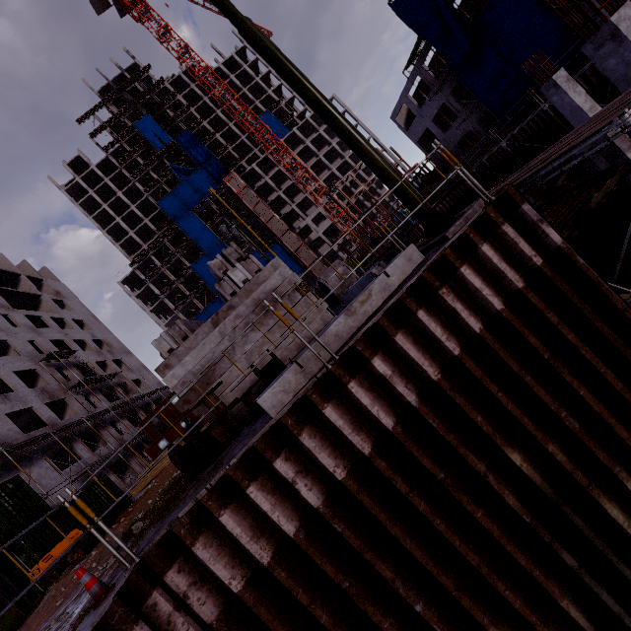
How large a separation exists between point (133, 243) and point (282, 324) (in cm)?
7532

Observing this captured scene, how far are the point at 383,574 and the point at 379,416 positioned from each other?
7.12ft

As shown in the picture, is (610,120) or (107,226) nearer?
(610,120)

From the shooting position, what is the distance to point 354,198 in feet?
236

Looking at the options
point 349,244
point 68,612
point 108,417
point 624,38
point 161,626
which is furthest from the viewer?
point 349,244

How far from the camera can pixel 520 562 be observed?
463 cm

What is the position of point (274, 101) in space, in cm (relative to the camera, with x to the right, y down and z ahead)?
(-984, -5157, 7588)

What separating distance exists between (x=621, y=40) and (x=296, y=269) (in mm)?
58406

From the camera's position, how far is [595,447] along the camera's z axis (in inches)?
192

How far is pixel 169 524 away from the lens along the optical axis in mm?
4637

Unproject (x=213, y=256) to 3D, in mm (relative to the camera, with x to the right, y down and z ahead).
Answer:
(-20073, -11540, 62062)

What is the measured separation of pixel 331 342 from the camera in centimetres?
535

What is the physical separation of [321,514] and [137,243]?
80054mm

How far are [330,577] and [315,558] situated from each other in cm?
34

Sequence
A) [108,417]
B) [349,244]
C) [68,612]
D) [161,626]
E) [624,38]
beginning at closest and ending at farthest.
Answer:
[161,626]
[68,612]
[624,38]
[108,417]
[349,244]

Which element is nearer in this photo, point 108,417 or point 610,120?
point 610,120

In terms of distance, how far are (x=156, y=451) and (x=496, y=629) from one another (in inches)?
1303

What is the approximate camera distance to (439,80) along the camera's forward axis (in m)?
32.1

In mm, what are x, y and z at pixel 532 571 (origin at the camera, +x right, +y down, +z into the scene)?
(3195, 3760, 4637)

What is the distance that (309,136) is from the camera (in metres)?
71.9

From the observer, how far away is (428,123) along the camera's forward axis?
3691 cm

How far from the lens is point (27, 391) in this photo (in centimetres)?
2761

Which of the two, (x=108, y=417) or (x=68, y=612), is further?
(x=108, y=417)
